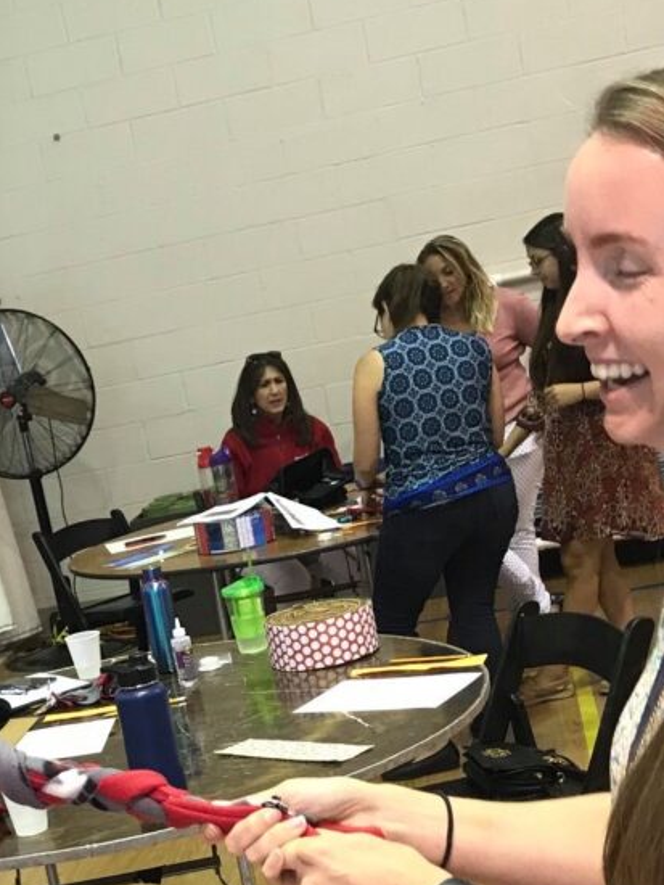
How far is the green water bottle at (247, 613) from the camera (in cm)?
366.2
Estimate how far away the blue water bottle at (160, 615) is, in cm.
348.6
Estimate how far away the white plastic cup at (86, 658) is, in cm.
346.3
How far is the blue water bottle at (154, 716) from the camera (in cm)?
238.5
